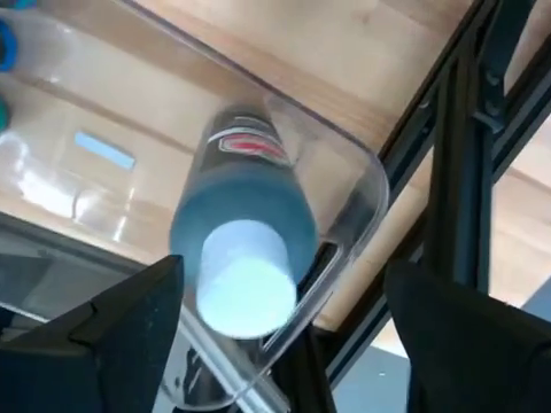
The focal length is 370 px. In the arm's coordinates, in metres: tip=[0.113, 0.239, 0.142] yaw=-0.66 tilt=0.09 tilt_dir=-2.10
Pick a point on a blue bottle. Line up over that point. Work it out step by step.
Blue bottle: pixel (243, 228)
Going straight down, the gripper lands at: (286, 272)
Offset right in the image ≈ -0.013 m
Offset up in the image ≈ 0.013 m
Image right, in the arm's axes = (cos(yaw), sin(yaw)) = (cos(-0.66), sin(-0.66)) = (0.790, -0.613)
Image up, in the arm's axes = (-sin(yaw), cos(yaw)) = (0.613, 0.790)
Move = offset right × image right + offset up × image up = -0.013 × (0.790, -0.613) + 0.013 × (0.613, 0.790) = (-0.002, 0.018) m
New position = tip + move = (0.113, 0.239) + (-0.002, 0.018) = (0.111, 0.257) m
Distance to move = √((-0.002)² + 0.018²) = 0.018 m
Lined up already (within 0.02 m)? 0.018 < 0.02, so yes
